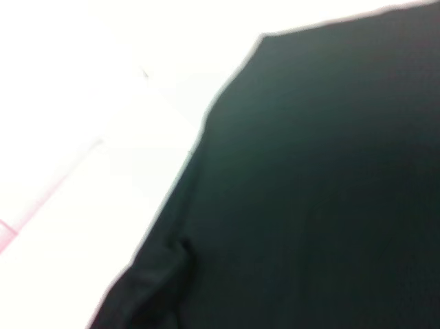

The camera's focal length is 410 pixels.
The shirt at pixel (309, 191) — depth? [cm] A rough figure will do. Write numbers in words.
Forty-two centimetres.
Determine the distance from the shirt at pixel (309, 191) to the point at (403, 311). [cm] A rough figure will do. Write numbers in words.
Fifteen centimetres.
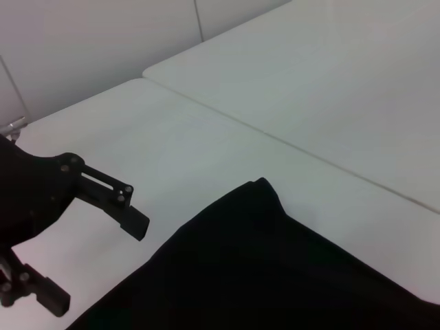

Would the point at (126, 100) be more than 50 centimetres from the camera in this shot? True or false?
True.
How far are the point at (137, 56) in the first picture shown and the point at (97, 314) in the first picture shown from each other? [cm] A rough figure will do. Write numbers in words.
Fifty-seven centimetres.
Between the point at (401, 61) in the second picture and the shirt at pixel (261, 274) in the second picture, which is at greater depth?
The point at (401, 61) in the second picture.
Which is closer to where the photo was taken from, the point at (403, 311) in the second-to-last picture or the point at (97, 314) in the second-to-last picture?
The point at (403, 311) in the second-to-last picture.
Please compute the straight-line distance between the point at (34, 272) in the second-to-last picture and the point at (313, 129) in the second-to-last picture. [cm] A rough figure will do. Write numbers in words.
Forty-two centimetres.
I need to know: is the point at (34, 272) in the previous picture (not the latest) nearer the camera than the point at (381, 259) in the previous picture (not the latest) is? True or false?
False.
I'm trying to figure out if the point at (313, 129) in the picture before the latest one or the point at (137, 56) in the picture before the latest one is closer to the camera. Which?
The point at (313, 129) in the picture before the latest one.
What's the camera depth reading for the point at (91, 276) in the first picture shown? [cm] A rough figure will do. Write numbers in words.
Fifty-one centimetres.
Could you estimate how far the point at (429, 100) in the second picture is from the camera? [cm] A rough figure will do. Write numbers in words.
Fifty-seven centimetres.
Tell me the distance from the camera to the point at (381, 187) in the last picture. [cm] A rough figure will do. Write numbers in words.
Forty-five centimetres.
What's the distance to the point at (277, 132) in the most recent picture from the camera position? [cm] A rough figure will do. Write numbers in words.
Fifty-seven centimetres.
